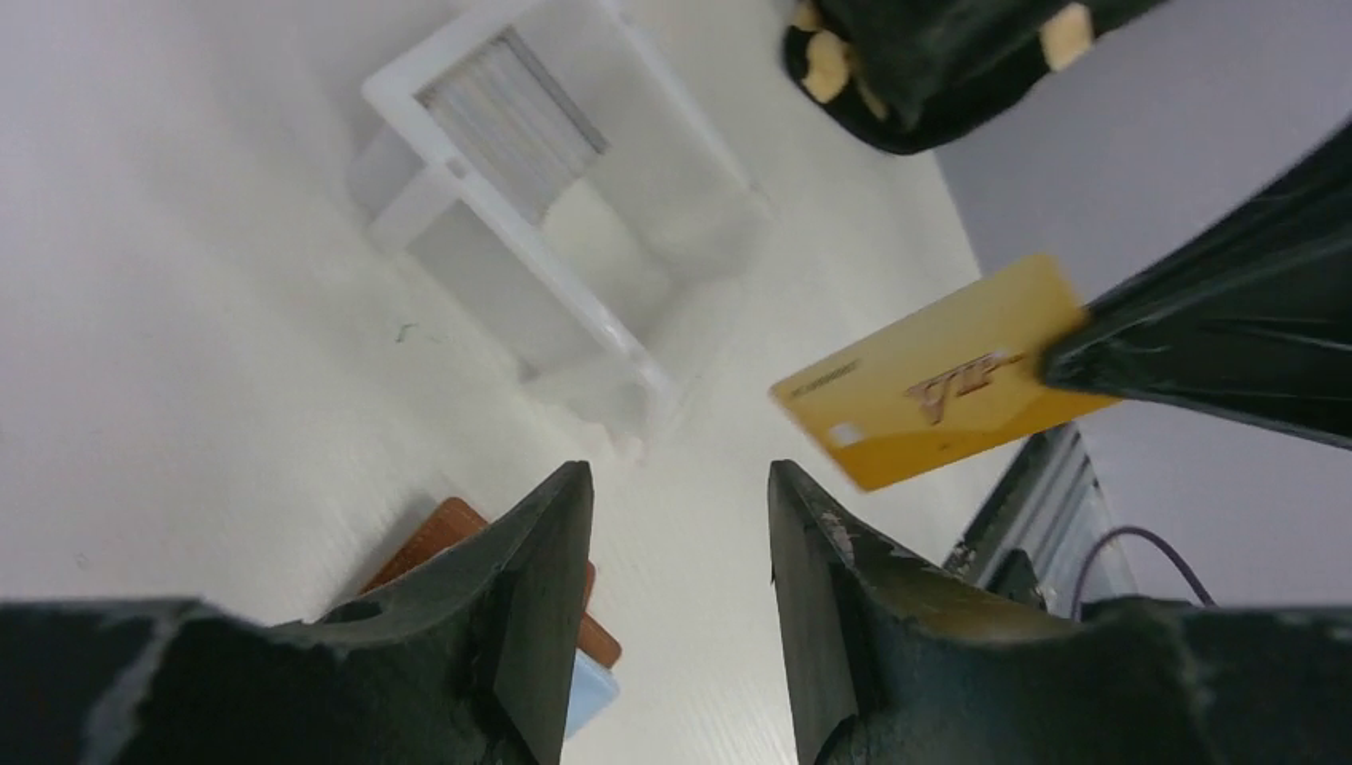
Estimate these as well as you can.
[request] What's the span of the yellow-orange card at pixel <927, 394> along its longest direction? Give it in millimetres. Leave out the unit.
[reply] 82
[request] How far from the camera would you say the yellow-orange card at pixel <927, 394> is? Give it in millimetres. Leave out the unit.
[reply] 200
